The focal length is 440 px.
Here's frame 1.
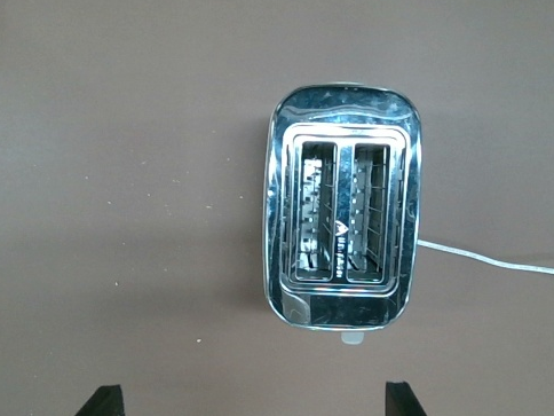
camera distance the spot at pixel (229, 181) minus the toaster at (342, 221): 0.184 meters
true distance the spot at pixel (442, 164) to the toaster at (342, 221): 0.249 meters
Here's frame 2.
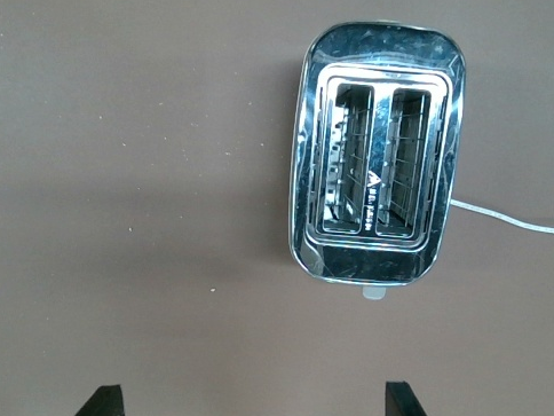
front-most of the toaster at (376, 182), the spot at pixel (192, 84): the toaster at (376, 182)
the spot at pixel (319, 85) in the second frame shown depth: 0.408 meters
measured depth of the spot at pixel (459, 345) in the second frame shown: 0.636 meters
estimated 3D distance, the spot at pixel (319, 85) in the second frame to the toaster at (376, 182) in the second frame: 0.104 meters
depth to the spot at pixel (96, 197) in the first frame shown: 0.628 meters
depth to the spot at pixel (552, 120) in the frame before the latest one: 0.603 meters
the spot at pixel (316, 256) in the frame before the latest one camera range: 0.533 meters
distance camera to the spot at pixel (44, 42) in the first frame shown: 0.617 meters
